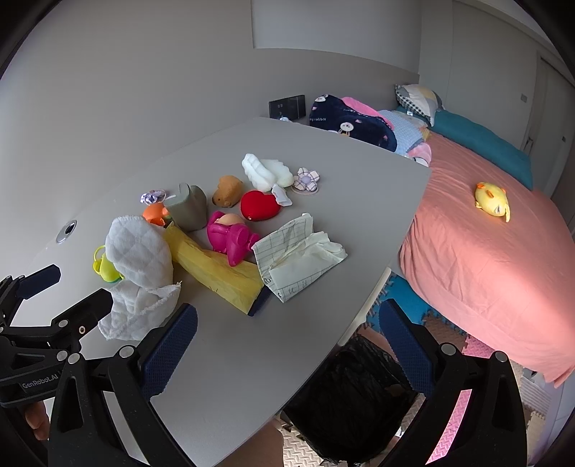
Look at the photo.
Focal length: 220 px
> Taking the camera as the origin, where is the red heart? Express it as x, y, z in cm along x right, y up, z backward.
(-3.6, 3.9, -25.0)
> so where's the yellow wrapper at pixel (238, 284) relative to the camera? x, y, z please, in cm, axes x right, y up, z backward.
(-4.3, -3.8, -18.8)
